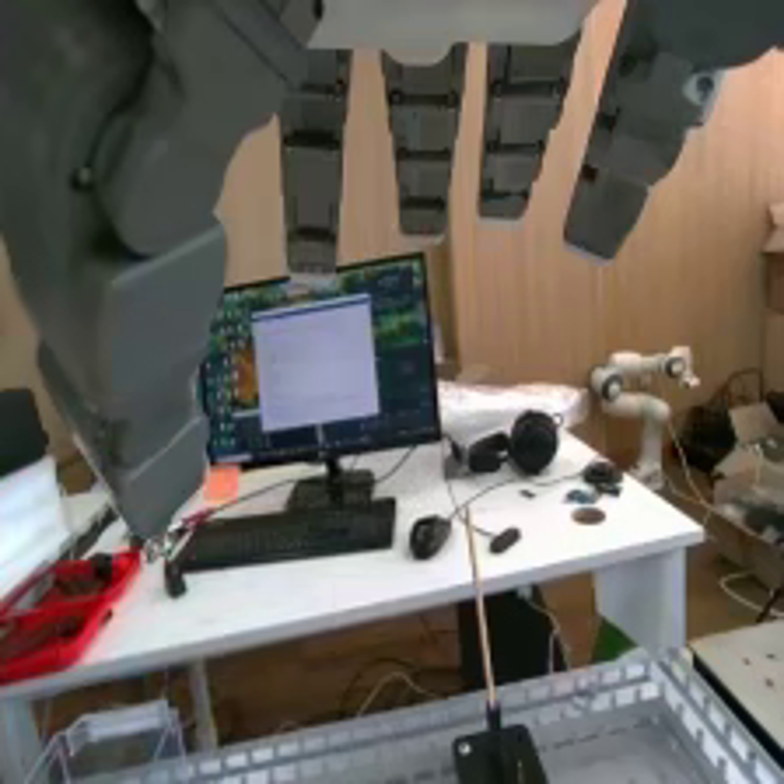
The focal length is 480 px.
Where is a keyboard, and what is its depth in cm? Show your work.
Position in the image: (295, 533)
Opposite edges: (185, 548), (393, 523)
Span in pixels = sqrt((393 - 185)^2 + (548 - 523)^2) = 209 px
Physical span ≈ 43.2 cm
Distance = focal length * physical span / span in pixels = 480 * 43.2 / 209 = 99.2 cm
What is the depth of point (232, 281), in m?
2.606
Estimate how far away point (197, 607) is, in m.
0.818
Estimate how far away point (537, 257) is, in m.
2.644
